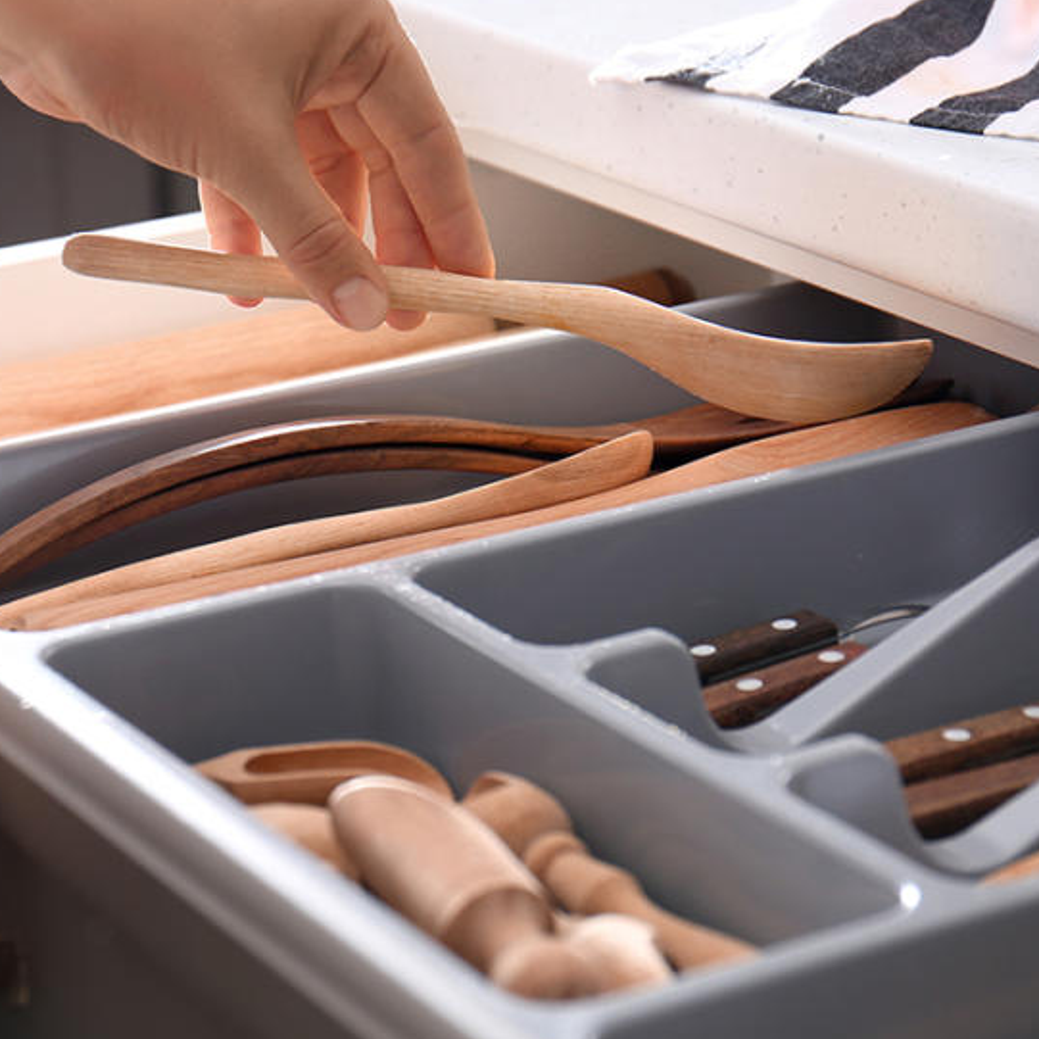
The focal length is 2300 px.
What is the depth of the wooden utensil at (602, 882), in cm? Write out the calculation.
Opposite edges: (471, 782), (716, 967)
Physical size ≈ 7.7 cm
Apparent size = √((716 - 471)² + (967 - 782)²) = 307 px
Depth = focal length · physical size / apparent size = 2300 · 7.7 / 307 = 57.7 cm
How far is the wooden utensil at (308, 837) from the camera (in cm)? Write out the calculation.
Opposite edges: (249, 807), (357, 878)
Physical size ≈ 3.2 cm
Apparent size = √((357 - 249)² + (878 - 807)²) = 129 px
Depth = focal length · physical size / apparent size = 2300 · 3.2 / 129 = 57.1 cm
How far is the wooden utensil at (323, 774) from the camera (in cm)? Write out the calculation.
Opposite edges: (204, 777), (434, 766)
Physical size ≈ 6.3 cm
Apparent size = √((434 - 204)² + (777 - 766)²) = 230 px
Depth = focal length · physical size / apparent size = 2300 · 6.3 / 230 = 63.0 cm
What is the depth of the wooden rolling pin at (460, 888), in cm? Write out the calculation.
Opposite edges: (341, 784), (586, 995)
Physical size ≈ 7.4 cm
Apparent size = √((586 - 341)² + (995 - 784)²) = 323 px
Depth = focal length · physical size / apparent size = 2300 · 7.4 / 323 = 52.7 cm
